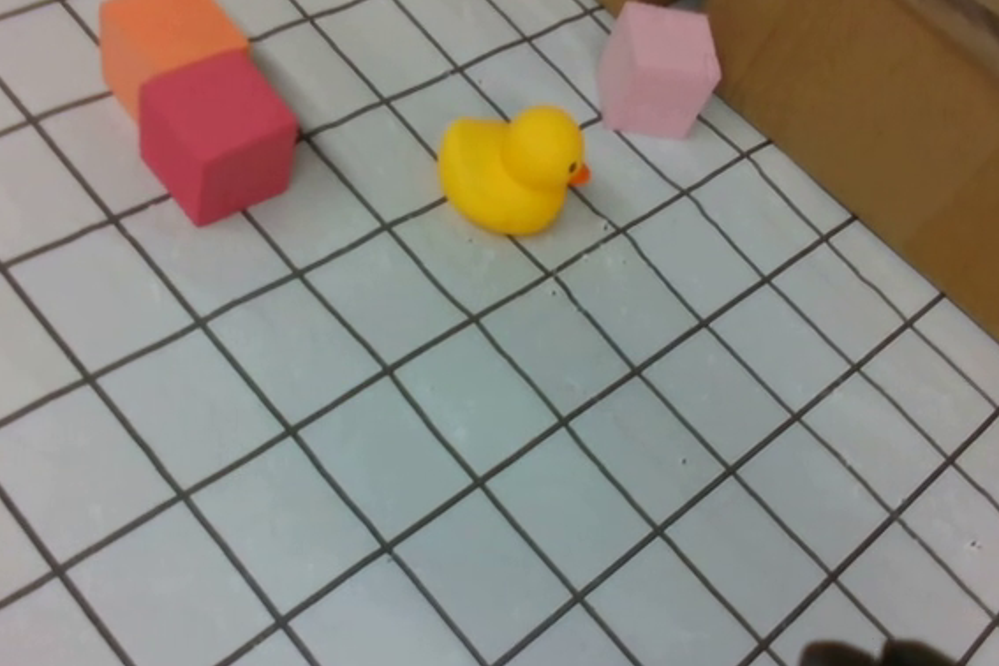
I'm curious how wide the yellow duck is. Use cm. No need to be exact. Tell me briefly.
roughly 5 cm

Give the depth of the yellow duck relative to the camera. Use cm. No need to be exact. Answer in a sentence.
The camera is 38 cm from the yellow duck.

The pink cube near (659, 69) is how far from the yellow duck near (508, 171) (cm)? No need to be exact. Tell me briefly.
~8 cm

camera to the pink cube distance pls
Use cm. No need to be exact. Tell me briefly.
Looks like 41 cm.

